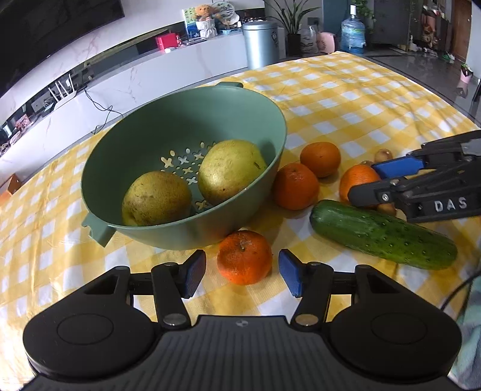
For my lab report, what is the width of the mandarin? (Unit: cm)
4.2 centimeters
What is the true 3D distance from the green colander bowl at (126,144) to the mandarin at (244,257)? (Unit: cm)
19.1 centimeters
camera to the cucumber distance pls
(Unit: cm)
15.4 centimeters
